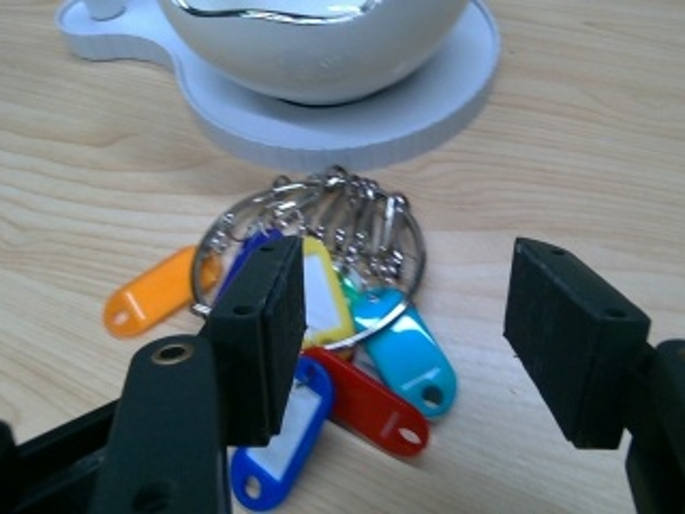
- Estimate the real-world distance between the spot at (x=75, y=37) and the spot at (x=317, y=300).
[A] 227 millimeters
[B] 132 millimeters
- A
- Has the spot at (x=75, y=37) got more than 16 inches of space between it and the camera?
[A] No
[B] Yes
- A
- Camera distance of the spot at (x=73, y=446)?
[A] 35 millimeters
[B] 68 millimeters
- B
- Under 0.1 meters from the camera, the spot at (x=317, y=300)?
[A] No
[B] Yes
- A
